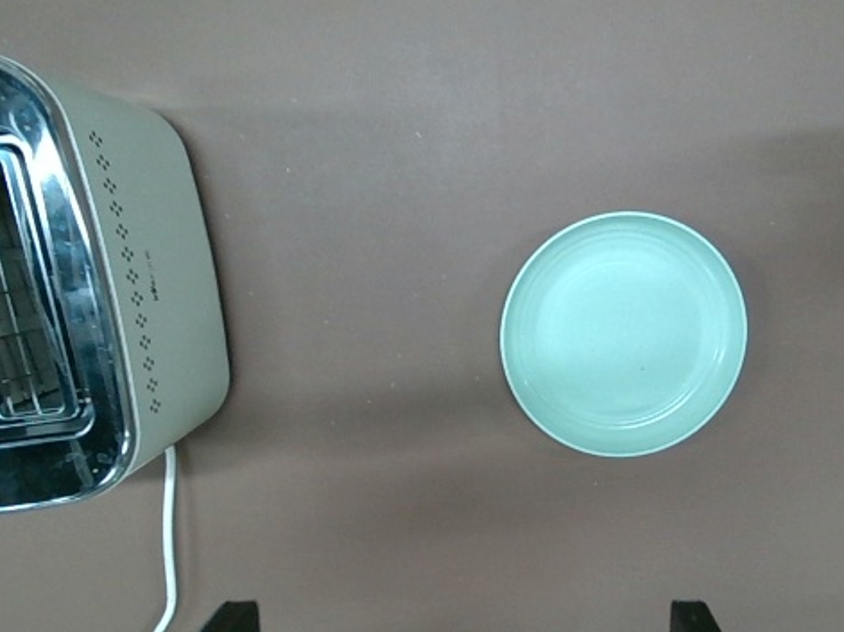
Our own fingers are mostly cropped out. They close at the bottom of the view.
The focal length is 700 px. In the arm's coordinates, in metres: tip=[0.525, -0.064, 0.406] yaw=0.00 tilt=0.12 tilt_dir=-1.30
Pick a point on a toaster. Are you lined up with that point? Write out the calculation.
Toaster: pixel (72, 265)
Where the gripper would land: (481, 325)
Gap right in the picture ≈ -0.216 m
Gap up in the picture ≈ 0.069 m
Picture right, in the arm's axes = (cos(yaw), sin(yaw)) = (cos(0.00), sin(0.00)) = (1.000, 0.000)
Picture up, in the arm's axes = (-sin(yaw), cos(yaw)) = (0.000, 1.000)
Move = gap right × picture right + gap up × picture up = -0.216 × (1.000, 0.000) + 0.069 × (0.000, 1.000) = (-0.216, 0.069) m
New position = tip + move = (0.525, -0.064) + (-0.216, 0.069) = (0.309, 0.005) m
Distance to move = √((-0.216)² + 0.069²) = 0.227 m
Lined up (within 0.02 m)? 0.227 ≥ 0.02, so no
